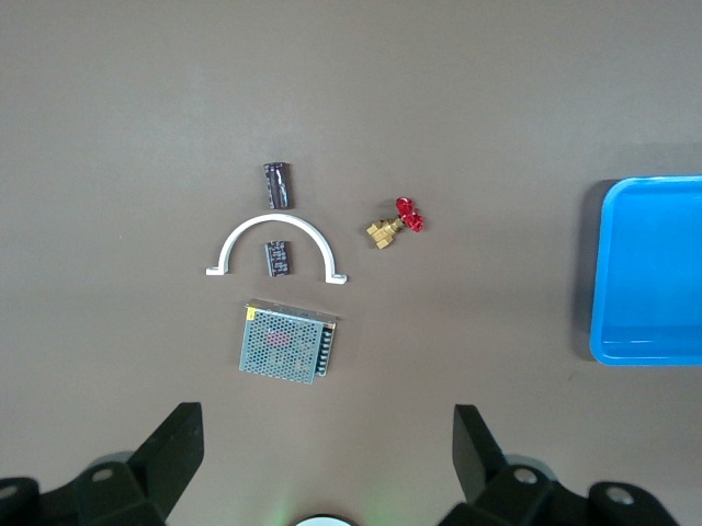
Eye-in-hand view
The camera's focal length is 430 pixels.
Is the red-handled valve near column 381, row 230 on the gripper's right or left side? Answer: right
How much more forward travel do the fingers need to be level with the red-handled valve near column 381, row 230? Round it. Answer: 0.42 metres
